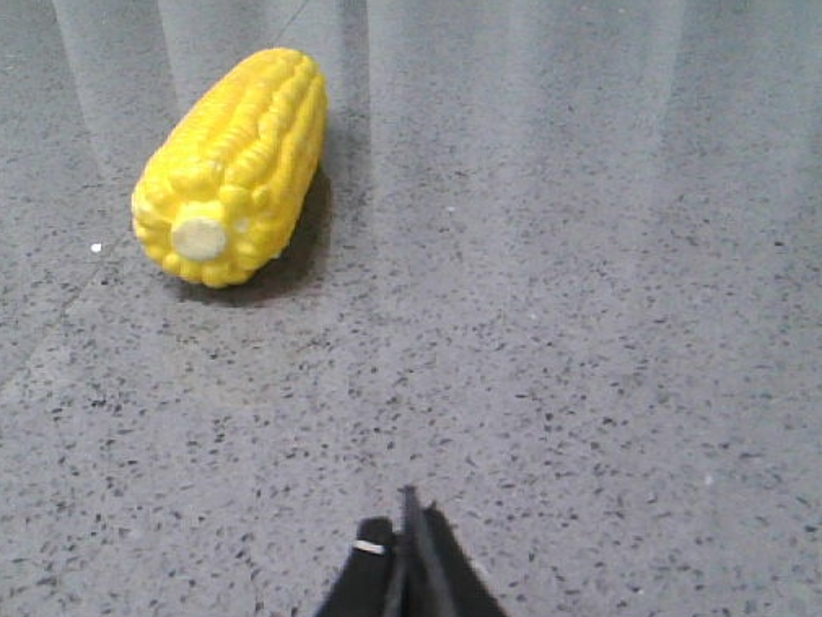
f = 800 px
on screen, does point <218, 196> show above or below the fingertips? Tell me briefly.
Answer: Point <218, 196> appears above the fingertips in the image.
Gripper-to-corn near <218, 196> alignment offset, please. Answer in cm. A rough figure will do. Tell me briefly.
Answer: Roughly 5 cm to the left and 3 cm up.
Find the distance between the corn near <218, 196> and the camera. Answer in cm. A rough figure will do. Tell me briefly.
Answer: About 24 cm from the camera.
